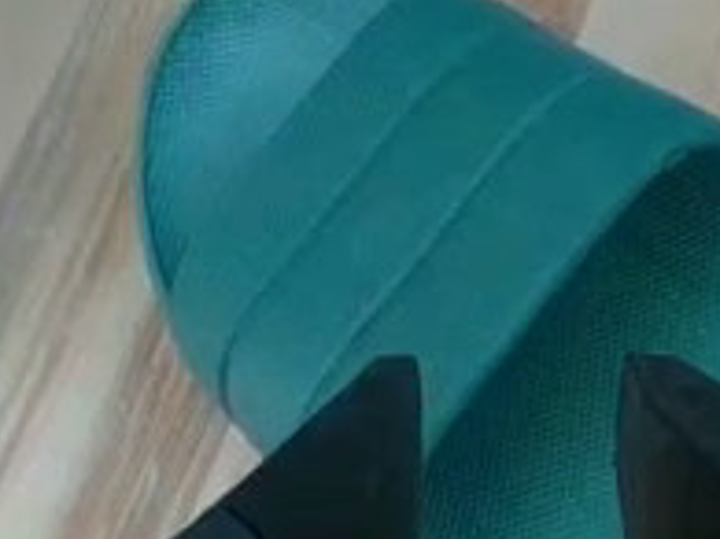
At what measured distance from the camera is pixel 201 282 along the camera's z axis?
0.23m

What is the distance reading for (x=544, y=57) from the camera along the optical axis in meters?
0.22

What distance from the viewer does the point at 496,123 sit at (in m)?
0.21

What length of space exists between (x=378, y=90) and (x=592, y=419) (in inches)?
2.88

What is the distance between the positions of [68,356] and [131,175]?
47 millimetres

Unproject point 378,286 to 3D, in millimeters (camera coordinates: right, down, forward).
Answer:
(4, 3, 207)

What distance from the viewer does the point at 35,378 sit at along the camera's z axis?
0.29 m

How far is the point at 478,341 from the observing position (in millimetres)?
193

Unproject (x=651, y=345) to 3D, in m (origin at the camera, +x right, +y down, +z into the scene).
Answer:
(0.054, 0.014, 0.221)

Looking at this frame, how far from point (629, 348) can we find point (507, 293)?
4.0cm

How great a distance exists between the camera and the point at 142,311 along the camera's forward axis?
0.29 metres

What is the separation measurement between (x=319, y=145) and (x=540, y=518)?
8.0 cm

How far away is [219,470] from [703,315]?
0.11m

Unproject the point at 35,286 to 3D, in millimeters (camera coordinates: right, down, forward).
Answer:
(-80, 4, 302)

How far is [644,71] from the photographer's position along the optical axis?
0.879 ft

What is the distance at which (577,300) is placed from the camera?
0.22 metres

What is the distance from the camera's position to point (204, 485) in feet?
0.89
